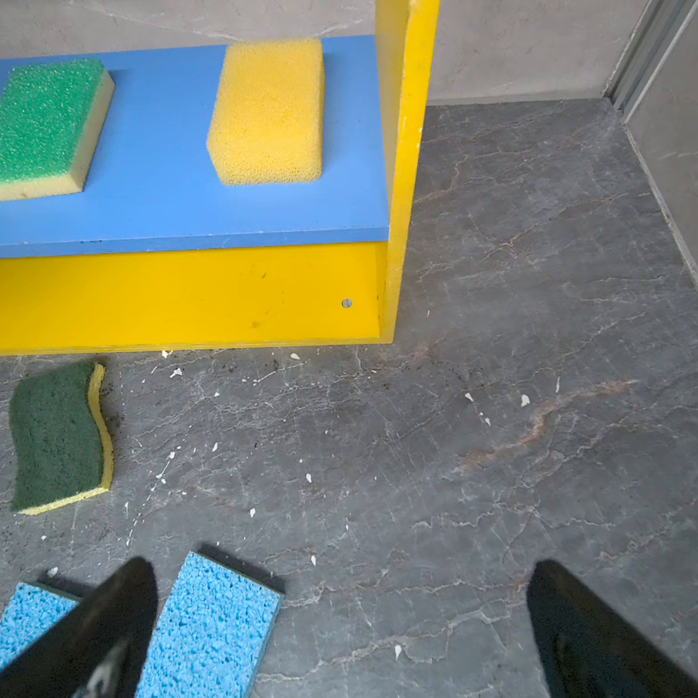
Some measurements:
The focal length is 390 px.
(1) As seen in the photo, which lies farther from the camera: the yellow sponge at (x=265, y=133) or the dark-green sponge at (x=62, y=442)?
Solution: The dark-green sponge.
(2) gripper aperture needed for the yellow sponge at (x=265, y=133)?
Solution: 7.2 centimeters.
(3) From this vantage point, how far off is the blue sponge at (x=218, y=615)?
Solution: 27.3 centimeters.
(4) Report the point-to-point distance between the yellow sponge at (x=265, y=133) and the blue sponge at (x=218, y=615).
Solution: 30.2 centimeters.
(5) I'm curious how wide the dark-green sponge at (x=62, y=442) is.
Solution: 7.8 centimeters.
